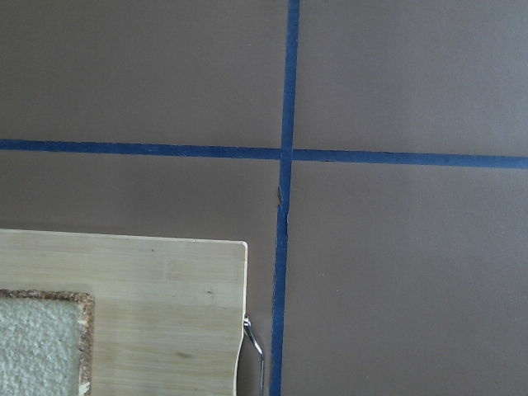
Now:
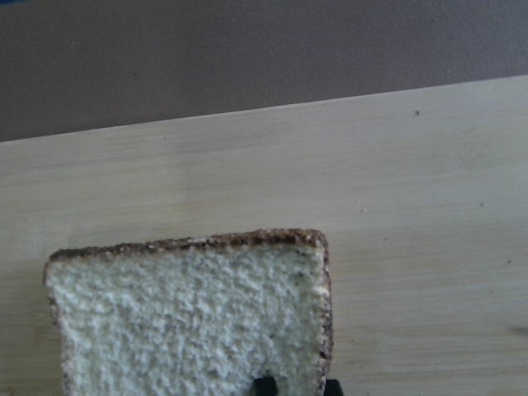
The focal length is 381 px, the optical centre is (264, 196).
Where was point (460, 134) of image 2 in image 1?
[169, 262]
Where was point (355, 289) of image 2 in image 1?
[113, 326]
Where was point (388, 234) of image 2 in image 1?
[131, 303]
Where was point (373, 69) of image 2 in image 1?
[146, 220]
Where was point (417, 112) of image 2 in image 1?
[152, 250]
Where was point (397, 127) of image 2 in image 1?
[143, 255]
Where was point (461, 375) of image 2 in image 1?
[153, 370]
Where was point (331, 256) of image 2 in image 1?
[104, 310]
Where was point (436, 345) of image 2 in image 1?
[144, 355]
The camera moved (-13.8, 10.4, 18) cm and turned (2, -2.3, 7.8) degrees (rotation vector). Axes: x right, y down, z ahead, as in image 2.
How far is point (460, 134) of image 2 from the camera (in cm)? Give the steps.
In image 1: (169, 262)
Lens distortion: small
With the camera's turn undone = (169, 262) rotated by (-2, 2.3, -7.8) degrees = (195, 286)
Shift in x = 195 - 460 = -265 px
Pixels from centre = 195 - 264 = -69 px
Depth = (focal length * move right - pixels from centre * move ahead) / shift = (381 * (-13.8) - (-69) * 18) / (-265) = (-5257.8 - (-1242)) / (-265) = -4015.8 / (-265) = 15.2 cm
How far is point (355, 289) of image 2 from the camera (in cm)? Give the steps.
In image 1: (113, 326)
Lens distortion: small
With the camera's turn undone = (113, 326) rotated by (-2, 2.3, -7.8) degrees = (148, 357)
Shift in x = 148 - 355 = -207 px
Pixels from centre = 148 - 264 = -116 px
Depth = (focal length * move right - pixels from centre * move ahead) / shift = (381 * (-13.8) - (-116) * 18) / (-207) = (-5257.8 - (-2088)) / (-207) = -3169.8 / (-207) = 15.3 cm
